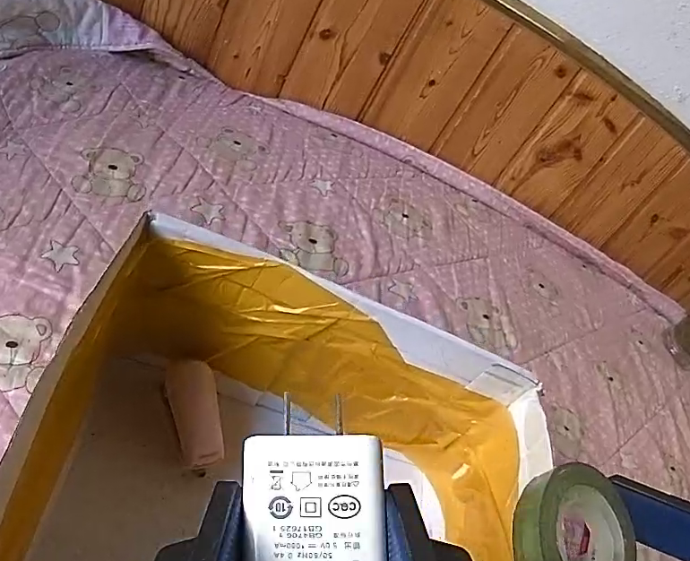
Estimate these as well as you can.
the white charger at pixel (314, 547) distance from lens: 4 in
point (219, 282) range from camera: 10 in
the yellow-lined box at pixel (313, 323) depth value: 11 in
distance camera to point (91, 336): 9 in
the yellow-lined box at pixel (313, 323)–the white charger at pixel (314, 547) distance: 7 in
